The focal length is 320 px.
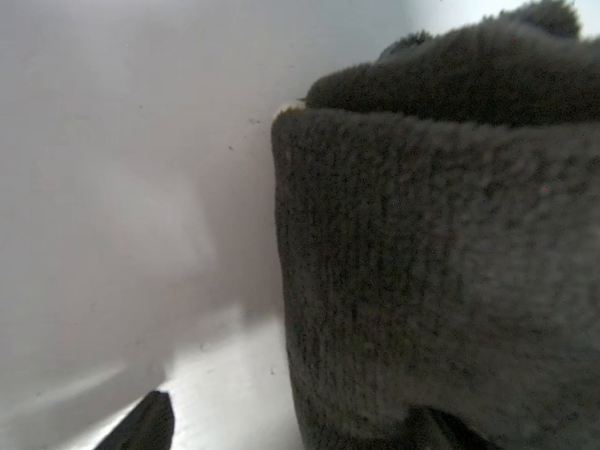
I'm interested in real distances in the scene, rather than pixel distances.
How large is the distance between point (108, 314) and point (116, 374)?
0.061ft

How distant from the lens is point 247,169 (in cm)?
11.0

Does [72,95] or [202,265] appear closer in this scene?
[72,95]

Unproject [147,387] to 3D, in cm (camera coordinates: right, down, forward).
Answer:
(-5.0, 5.0, 10.2)

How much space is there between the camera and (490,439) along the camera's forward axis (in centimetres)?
7.2

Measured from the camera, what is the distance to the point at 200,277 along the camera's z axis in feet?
0.350

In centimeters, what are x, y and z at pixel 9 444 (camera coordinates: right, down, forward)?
(-8.0, 5.6, 8.5)

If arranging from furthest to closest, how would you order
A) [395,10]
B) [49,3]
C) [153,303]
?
[395,10]
[153,303]
[49,3]

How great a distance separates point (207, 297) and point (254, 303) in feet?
0.059

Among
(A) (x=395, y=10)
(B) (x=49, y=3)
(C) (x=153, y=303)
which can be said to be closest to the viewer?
(B) (x=49, y=3)

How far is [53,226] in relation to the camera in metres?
0.084

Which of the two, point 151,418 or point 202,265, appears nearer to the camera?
point 151,418

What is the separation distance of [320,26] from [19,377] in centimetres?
14.1

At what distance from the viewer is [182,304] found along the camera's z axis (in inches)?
4.13

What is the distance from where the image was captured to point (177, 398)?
4.23 inches

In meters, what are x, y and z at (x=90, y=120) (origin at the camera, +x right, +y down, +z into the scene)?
(-0.057, -0.026, 0.085)

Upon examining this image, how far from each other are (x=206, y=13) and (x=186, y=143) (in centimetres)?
3.8

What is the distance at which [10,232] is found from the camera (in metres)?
0.079

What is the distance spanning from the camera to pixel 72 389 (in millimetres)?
91

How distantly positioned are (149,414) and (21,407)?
1.52 inches

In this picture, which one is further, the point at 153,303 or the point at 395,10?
the point at 395,10

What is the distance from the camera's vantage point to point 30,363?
0.085 m
